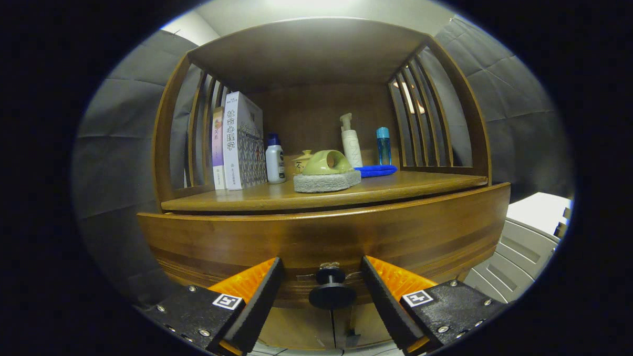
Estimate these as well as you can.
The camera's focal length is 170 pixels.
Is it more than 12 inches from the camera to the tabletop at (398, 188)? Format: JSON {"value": false}
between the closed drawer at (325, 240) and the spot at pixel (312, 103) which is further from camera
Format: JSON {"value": "spot at pixel (312, 103)"}
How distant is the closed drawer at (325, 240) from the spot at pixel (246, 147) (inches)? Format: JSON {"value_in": 11.9}
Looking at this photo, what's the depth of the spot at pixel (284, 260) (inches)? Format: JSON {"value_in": 5.8}
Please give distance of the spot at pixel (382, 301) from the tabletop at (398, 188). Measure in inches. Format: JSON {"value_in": 5.6}
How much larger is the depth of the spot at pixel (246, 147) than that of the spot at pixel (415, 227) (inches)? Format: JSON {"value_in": 8.3}
